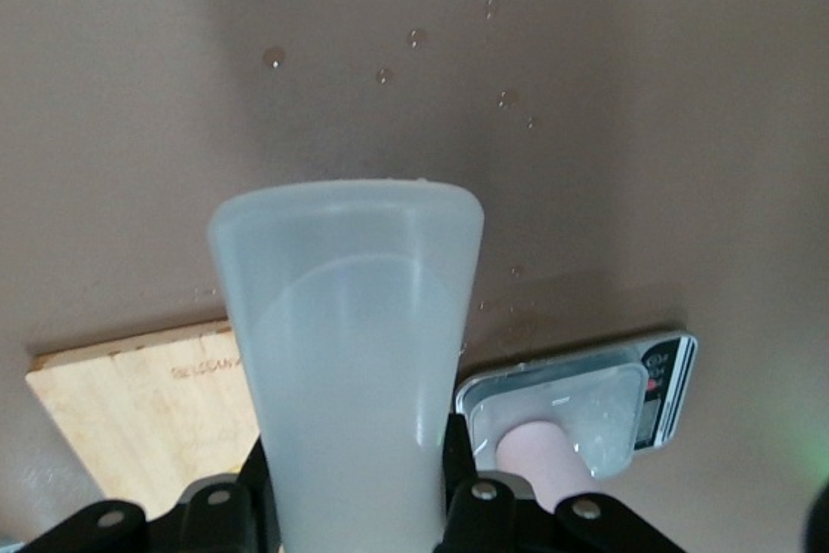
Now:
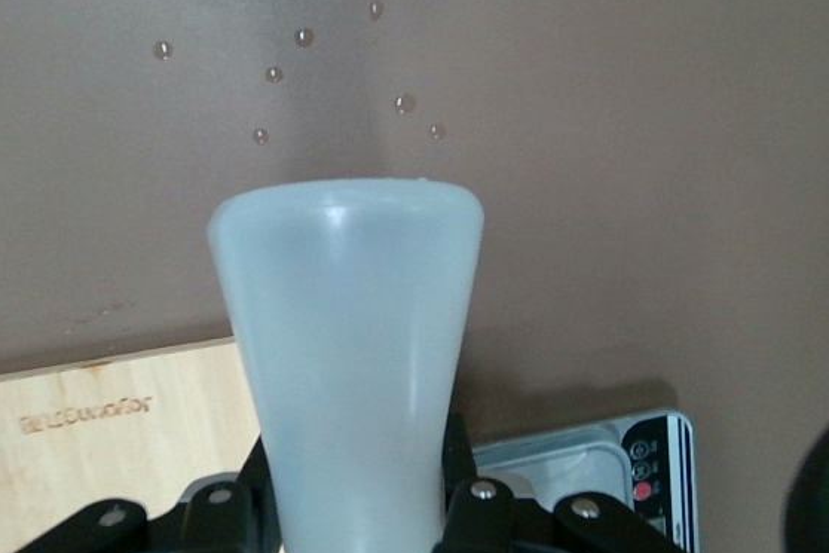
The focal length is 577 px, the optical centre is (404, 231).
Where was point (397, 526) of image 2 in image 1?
moved
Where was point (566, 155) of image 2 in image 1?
[644, 138]
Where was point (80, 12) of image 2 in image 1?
[188, 20]
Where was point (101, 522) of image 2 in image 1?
on the gripper
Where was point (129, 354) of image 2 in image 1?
hidden
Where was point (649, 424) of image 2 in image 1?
[666, 344]
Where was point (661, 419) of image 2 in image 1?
[675, 341]
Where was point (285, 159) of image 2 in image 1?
[391, 153]
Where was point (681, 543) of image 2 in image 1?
[668, 413]
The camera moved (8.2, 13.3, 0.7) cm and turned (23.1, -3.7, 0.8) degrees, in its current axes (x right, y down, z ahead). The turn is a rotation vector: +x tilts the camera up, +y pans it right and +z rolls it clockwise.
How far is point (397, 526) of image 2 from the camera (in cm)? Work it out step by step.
Match in image 1: it moved, so can't triangulate
Depth ≈ 12.6 cm
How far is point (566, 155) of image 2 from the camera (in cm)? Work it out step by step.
Match in image 1: (644, 138)
Lens distortion: small
Corrected for the turn = (644, 138) rotated by (-23.1, 3.7, -0.8) degrees = (694, 371)
Parallax in y = 371 − 155 = 216 px
Pixels from centre = 371 − 231 = 140 px
Depth = (focal length × move down − pixels from centre × move ahead) ÷ parallax = (577 × 13.3 − 140 × 0.7) ÷ 216 = (7674.1 − 98) ÷ 216 = 7576.1 ÷ 216 = 35.1 cm
